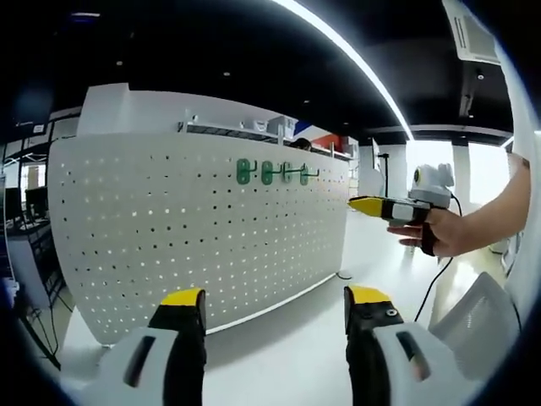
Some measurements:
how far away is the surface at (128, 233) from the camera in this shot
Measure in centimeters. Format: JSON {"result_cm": 19.1}
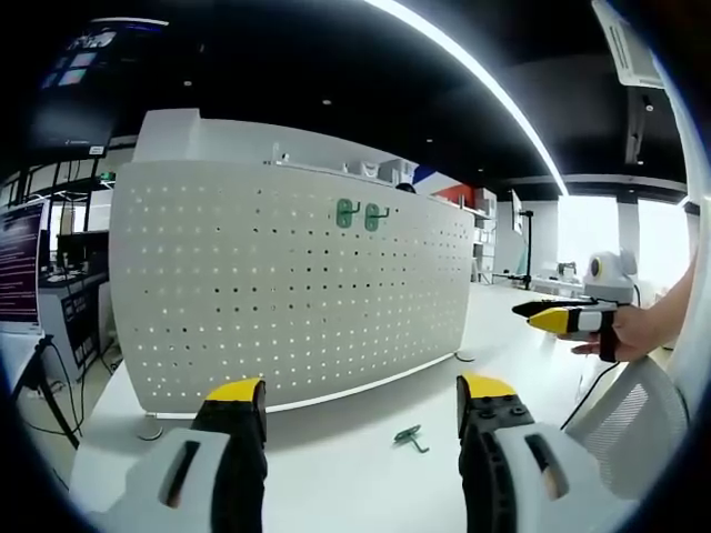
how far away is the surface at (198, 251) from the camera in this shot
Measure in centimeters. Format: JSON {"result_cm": 24.2}
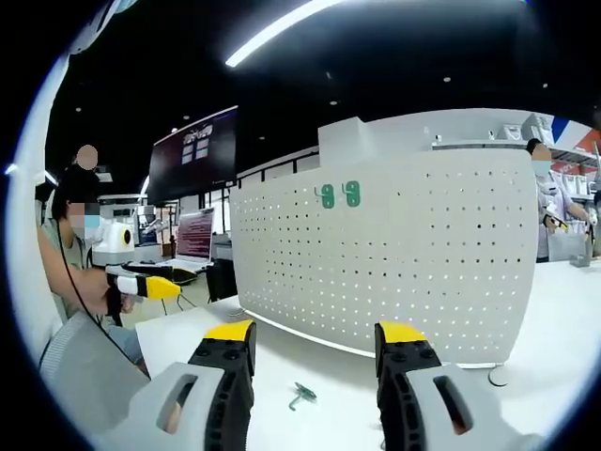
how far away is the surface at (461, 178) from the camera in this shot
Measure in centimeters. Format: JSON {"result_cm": 22.4}
